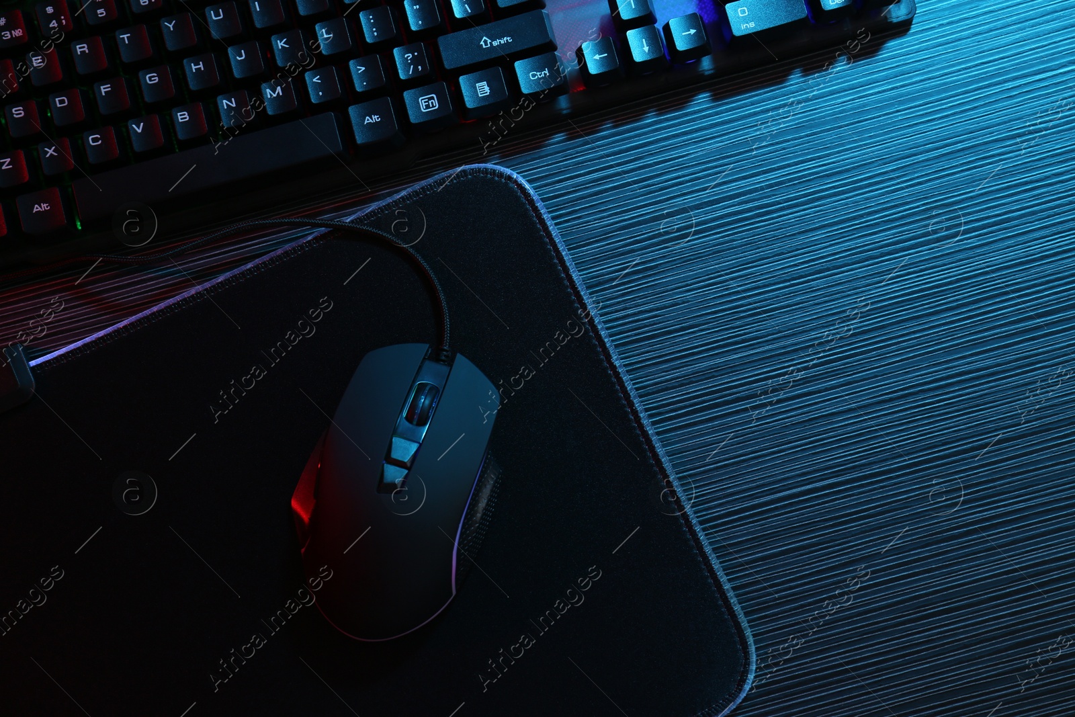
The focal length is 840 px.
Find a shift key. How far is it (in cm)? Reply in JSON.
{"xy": [498, 41], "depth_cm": 35.9}
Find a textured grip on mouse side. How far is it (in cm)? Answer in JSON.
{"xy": [478, 517], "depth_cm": 35.8}
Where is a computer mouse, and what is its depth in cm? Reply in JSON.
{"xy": [399, 490], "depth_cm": 33.5}
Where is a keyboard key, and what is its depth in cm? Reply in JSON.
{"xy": [214, 168], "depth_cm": 36.2}
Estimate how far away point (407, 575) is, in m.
0.332
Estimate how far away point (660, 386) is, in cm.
37.8
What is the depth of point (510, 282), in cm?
38.2
